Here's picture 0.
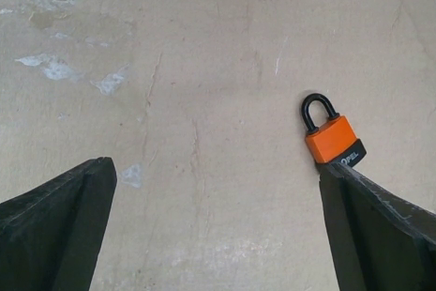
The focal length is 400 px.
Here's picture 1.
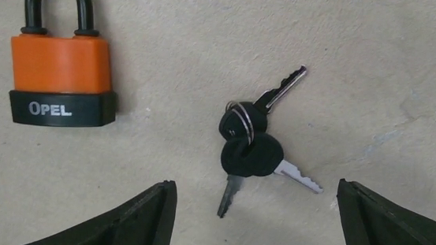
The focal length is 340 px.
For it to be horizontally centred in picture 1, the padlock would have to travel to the right.
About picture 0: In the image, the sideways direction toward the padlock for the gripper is right.
